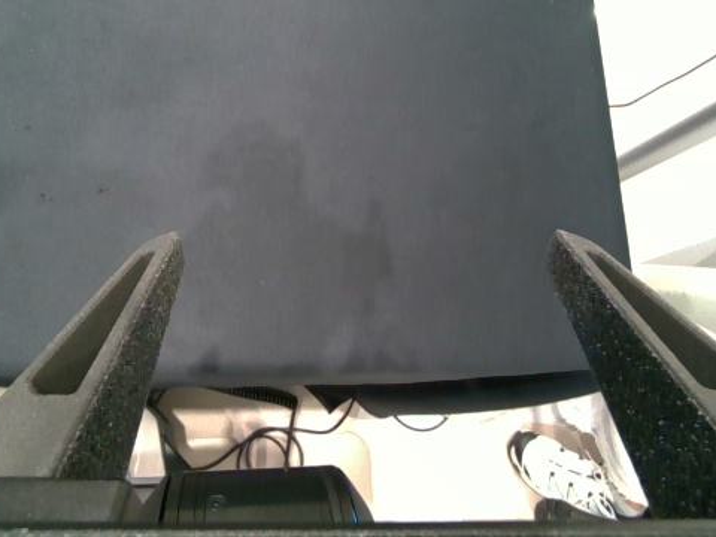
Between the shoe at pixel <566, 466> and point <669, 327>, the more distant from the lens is the shoe at pixel <566, 466>.
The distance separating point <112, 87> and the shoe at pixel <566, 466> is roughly 116.9 centimetres.
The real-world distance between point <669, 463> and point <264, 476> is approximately 14.2 centimetres.
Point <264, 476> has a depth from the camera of 18.5 centimetres.
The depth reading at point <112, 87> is 29.5 centimetres.
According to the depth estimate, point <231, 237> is 29.6 centimetres from the camera.
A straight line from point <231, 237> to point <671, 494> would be 25.6 centimetres long.
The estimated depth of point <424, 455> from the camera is 110.1 centimetres.
